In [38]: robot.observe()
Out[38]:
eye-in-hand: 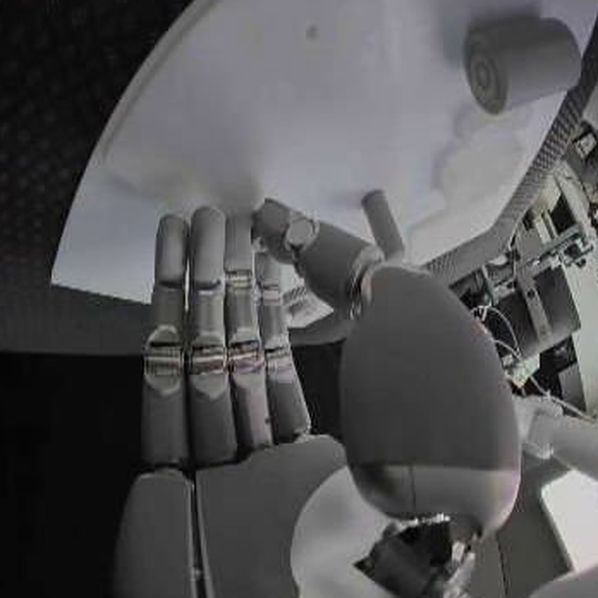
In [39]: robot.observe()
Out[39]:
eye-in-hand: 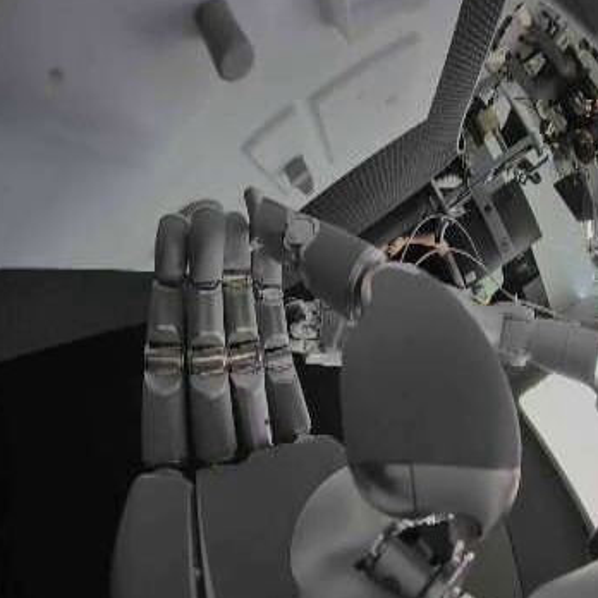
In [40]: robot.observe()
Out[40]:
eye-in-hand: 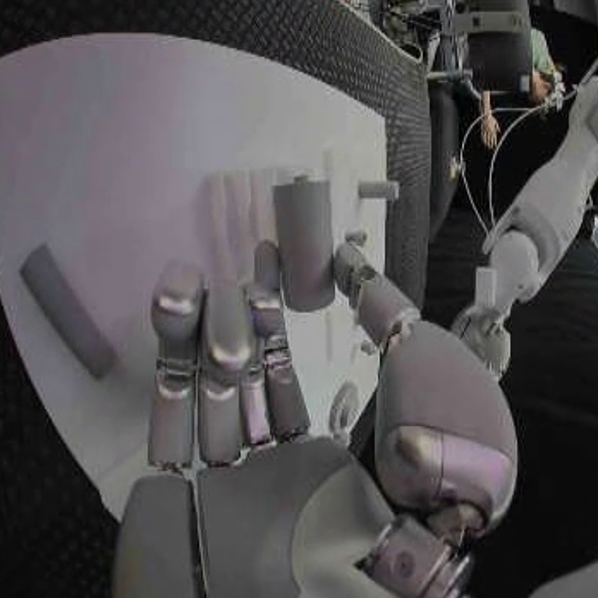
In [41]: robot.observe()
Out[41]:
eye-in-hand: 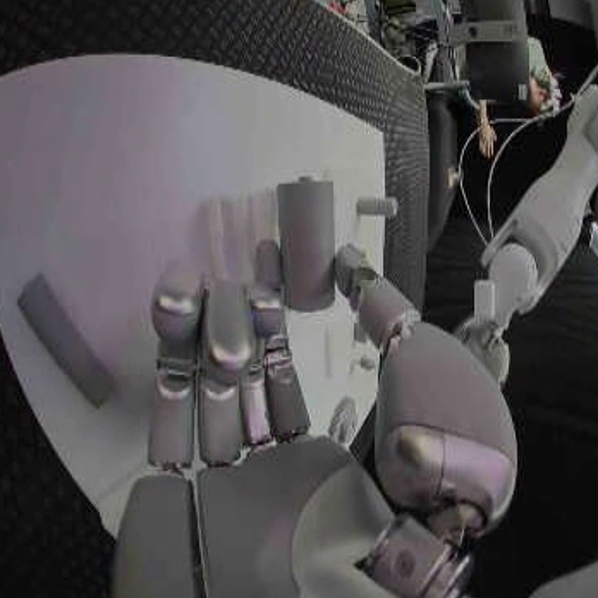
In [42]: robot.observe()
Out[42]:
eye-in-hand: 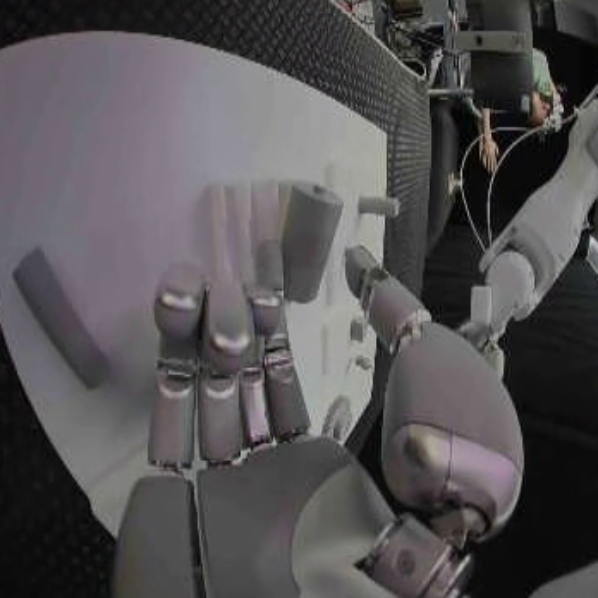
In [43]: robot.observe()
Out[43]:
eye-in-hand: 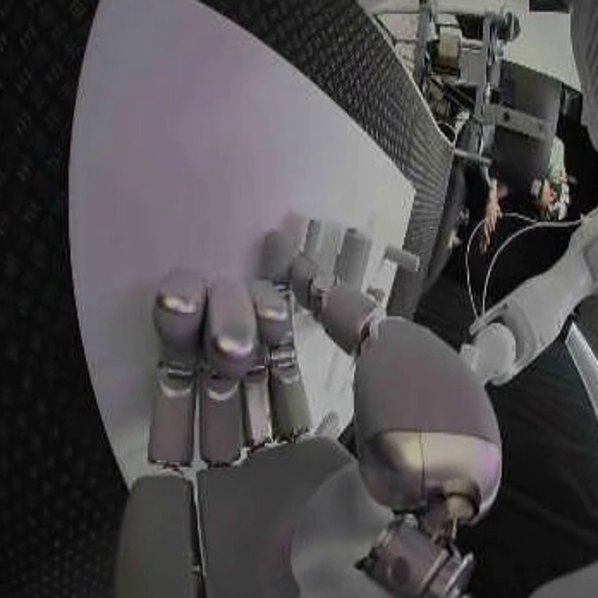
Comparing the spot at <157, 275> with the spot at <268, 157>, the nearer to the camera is the spot at <157, 275>.
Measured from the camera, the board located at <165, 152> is 7.5 cm away.
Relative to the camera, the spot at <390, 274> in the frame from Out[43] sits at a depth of 33.8 cm.
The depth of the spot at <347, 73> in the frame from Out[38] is 7.5 cm.
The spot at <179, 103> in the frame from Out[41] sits 9.5 cm from the camera.
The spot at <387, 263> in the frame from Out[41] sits 35.8 cm from the camera.
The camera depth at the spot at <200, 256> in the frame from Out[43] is 10.2 cm.
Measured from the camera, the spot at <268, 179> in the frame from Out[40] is 14.9 cm away.
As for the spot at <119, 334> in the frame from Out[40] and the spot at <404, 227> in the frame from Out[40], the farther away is the spot at <404, 227> in the frame from Out[40].
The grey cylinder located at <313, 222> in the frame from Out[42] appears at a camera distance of 13.3 cm.
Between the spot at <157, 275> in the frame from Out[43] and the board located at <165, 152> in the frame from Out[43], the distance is 4.1 cm.
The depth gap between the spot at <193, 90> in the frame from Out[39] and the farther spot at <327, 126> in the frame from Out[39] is 9.3 cm.
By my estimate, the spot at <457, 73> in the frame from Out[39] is 20.2 cm from the camera.
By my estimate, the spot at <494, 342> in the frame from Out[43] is 29.8 cm from the camera.
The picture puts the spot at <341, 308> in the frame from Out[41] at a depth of 24.5 cm.
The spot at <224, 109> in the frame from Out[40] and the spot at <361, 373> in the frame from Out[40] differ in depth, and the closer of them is the spot at <224, 109> in the frame from Out[40].
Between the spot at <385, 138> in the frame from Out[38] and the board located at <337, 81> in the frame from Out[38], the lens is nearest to the board located at <337, 81> in the frame from Out[38].
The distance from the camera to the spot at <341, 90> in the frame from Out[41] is 19.9 cm.
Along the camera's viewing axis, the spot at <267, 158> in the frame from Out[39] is 20.5 cm out.
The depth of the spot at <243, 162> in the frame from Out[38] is 9.7 cm.
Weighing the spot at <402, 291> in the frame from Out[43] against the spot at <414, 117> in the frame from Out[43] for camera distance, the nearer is the spot at <414, 117> in the frame from Out[43].
